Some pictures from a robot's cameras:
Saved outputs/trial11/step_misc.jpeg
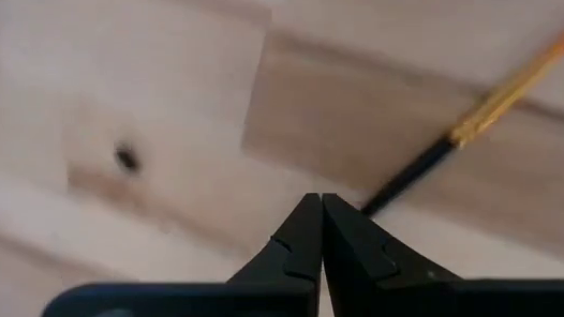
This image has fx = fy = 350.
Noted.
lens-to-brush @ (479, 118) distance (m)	0.086
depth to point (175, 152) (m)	0.115
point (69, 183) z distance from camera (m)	0.135
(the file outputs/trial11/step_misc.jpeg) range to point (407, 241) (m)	0.110
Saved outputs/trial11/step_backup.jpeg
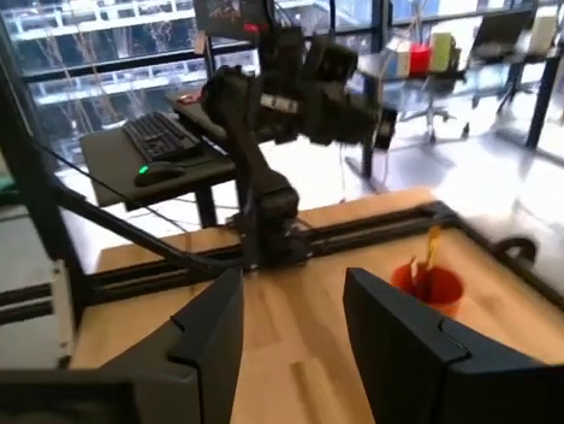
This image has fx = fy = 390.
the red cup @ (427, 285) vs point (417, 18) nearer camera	red cup @ (427, 285)
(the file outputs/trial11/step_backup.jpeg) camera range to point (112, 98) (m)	3.360
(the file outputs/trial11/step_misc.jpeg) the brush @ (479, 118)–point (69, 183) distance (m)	0.142
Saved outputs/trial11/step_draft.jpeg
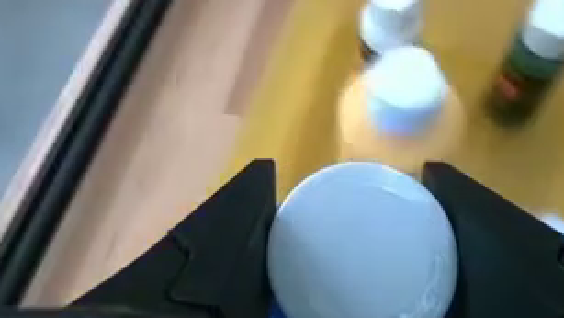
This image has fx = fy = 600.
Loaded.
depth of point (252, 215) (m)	0.083
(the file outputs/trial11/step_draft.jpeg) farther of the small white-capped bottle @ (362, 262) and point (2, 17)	point (2, 17)
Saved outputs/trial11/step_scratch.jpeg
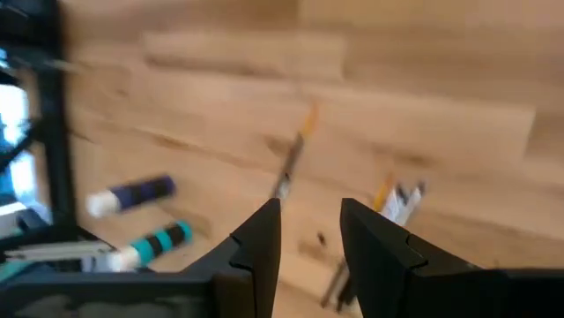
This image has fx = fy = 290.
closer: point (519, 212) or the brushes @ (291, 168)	point (519, 212)
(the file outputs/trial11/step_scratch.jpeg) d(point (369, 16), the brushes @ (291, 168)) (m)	0.155
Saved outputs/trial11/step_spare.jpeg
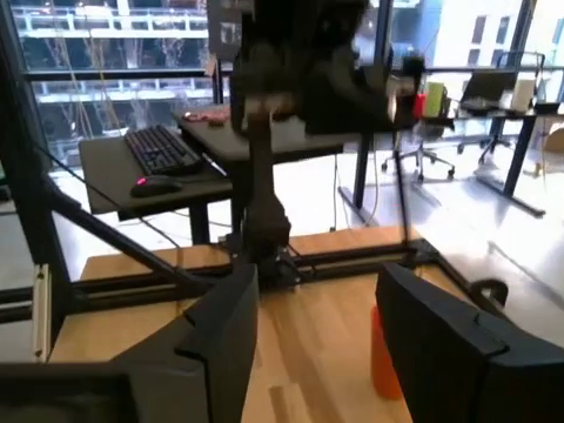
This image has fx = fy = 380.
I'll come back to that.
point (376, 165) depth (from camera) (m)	3.391
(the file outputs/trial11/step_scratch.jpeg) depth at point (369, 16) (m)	0.233
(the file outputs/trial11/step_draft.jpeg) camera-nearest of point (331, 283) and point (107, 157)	point (331, 283)
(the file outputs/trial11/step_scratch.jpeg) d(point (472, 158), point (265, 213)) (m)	0.194
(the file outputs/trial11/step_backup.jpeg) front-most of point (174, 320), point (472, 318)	point (174, 320)
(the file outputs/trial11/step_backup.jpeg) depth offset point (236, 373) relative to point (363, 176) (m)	-2.847
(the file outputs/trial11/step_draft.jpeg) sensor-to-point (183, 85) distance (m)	0.406
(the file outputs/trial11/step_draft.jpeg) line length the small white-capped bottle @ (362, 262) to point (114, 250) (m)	0.306
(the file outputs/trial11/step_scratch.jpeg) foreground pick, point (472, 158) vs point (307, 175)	point (472, 158)
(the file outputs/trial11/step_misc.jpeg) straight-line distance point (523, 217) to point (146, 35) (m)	0.118
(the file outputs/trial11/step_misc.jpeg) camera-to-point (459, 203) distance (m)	0.099
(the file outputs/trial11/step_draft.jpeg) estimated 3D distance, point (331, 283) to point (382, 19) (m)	0.248
